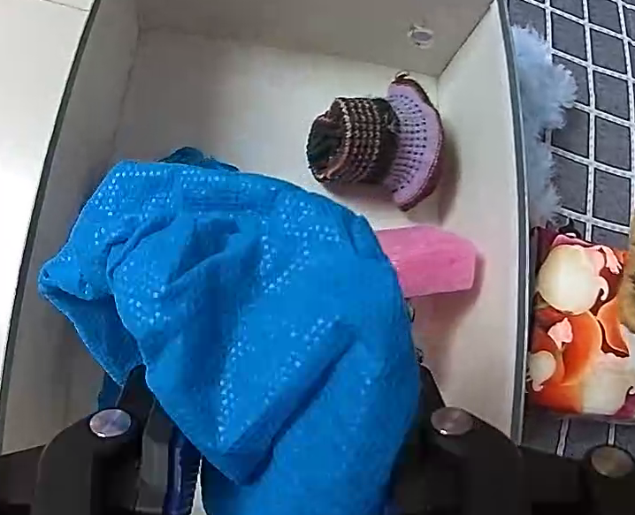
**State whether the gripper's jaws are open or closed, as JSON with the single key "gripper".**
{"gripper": "open"}

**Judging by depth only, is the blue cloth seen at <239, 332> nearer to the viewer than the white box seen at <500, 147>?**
Yes

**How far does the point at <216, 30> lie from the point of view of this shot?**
Approximately 30.1 centimetres.

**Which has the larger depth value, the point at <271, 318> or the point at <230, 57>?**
The point at <230, 57> is more distant.

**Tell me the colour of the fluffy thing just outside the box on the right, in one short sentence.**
The fluffy thing is pale blue.

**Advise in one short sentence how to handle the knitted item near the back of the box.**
Grip it gently so the knitted fabric isn't snagged or stretched.

